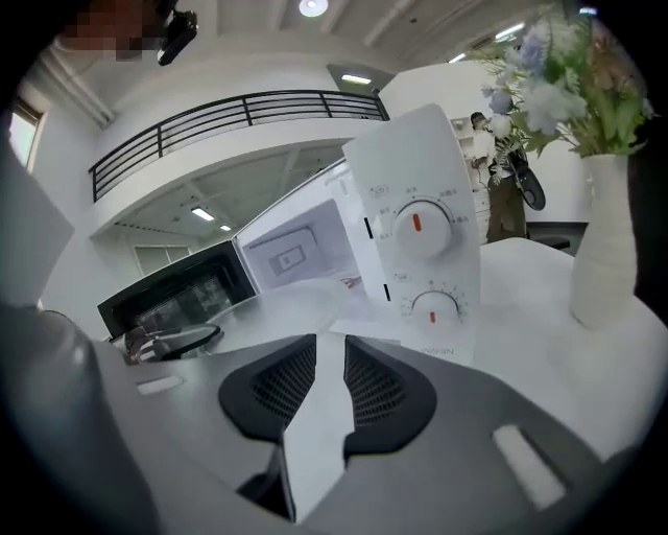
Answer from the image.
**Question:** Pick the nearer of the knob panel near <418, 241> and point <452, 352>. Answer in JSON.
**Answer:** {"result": "knob panel near <418, 241>"}

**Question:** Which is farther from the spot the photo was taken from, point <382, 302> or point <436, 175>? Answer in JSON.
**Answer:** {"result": "point <382, 302>"}

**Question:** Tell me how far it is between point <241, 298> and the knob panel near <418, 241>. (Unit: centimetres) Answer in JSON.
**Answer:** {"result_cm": 38.8}

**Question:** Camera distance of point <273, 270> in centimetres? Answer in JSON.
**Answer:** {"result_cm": 41.5}

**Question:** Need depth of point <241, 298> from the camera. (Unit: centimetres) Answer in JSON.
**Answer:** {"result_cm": 34.6}

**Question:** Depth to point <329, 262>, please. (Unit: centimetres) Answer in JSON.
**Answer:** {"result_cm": 55.7}

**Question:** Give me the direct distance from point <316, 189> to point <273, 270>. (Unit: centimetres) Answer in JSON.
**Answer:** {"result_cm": 30.5}

